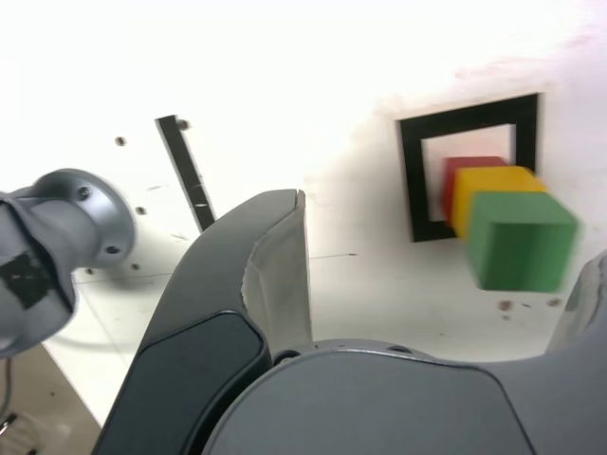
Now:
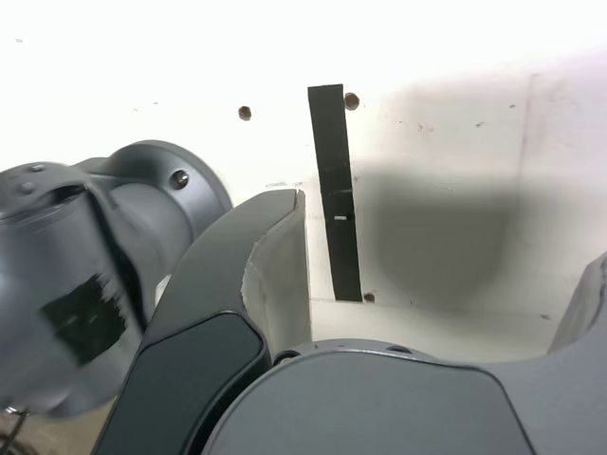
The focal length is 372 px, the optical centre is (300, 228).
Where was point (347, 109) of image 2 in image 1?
[182, 130]
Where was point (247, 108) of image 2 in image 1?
[120, 138]
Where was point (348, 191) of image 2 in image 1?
[198, 185]
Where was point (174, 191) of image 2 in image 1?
[80, 202]
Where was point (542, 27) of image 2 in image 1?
[276, 68]
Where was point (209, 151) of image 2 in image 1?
[103, 171]
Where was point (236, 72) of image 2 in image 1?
[108, 115]
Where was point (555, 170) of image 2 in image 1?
[316, 151]
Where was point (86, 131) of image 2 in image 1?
[15, 169]
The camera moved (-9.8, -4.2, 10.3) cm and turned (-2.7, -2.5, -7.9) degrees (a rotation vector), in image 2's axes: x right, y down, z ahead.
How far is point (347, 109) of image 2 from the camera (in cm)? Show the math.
Same point in image 1: (182, 130)
Lens distortion: small
Corrected for the turn = (182, 130) rotated by (2.7, 2.5, 7.9) degrees = (214, 98)
Disparity in x = 214 - 347 = -133 px
Pixels from centre = 214 - 300 = -86 px
Depth = (focal length × move right - pixels from centre × move ahead) / disparity = (372 × (-9.8) - (-86) × 10.3) / (-133) = (-3645.6 - (-885.8)) / (-133) = -2759.8 / (-133) = 20.8 cm
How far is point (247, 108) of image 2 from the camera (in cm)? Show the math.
Same point in image 1: (120, 138)
Lens distortion: small
Corrected for the turn = (120, 138) rotated by (2.7, 2.5, 7.9) degrees = (152, 98)
Disparity in x = 152 - 247 = -95 px
Pixels from centre = 152 - 300 = -148 px
Depth = (focal length × move right - pixels from centre × move ahead) / disparity = (372 × (-9.8) - (-148) × 10.3) / (-95) = (-3645.6 - (-1524.4)) / (-95) = -2121.2 / (-95) = 22.3 cm
